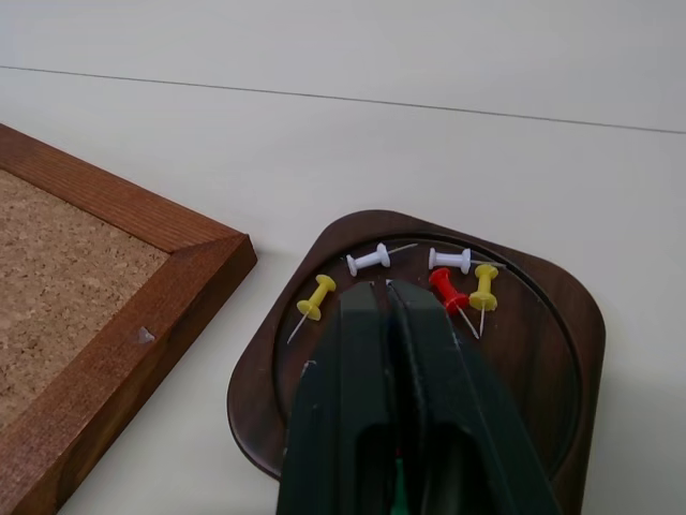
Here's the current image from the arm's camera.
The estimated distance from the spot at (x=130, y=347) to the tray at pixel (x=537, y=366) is 4.8 inches.
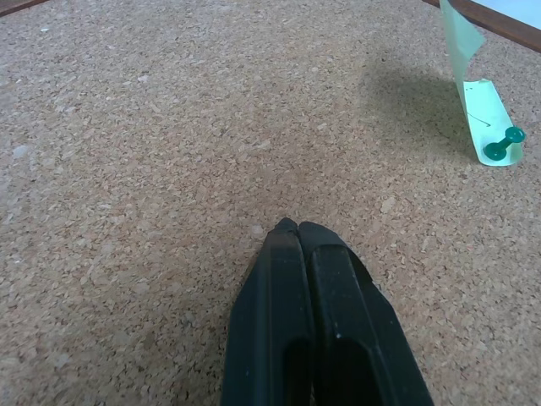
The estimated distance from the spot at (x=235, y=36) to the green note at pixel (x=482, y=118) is 4.7 inches.
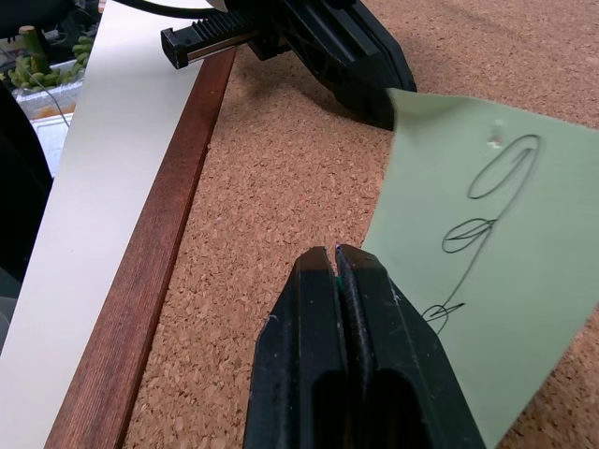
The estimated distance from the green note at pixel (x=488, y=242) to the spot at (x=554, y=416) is 1.7 inches.
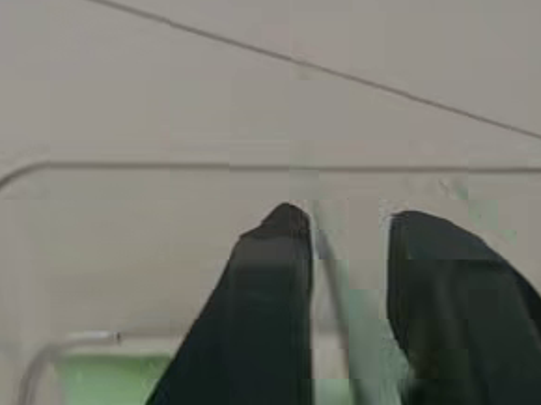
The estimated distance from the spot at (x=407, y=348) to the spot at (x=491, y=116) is 8.1 inches.
